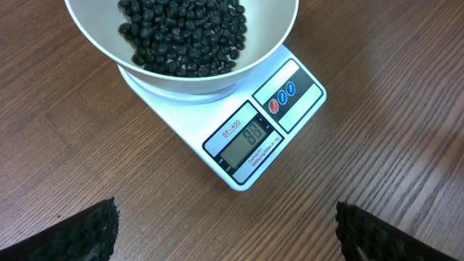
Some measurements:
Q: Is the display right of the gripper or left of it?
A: Right.
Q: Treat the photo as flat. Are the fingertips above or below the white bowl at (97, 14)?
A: Below.
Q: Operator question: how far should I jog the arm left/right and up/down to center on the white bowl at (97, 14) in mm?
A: 108 mm left, then 74 mm up.
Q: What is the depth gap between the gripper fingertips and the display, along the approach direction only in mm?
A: Approx. 137 mm.
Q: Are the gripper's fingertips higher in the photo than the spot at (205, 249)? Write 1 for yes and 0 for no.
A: 1.
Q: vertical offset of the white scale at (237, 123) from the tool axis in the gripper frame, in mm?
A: 25 mm down.
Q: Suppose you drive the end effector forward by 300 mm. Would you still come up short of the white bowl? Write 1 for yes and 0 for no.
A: 0
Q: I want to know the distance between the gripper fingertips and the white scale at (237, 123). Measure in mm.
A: Approx. 147 mm.
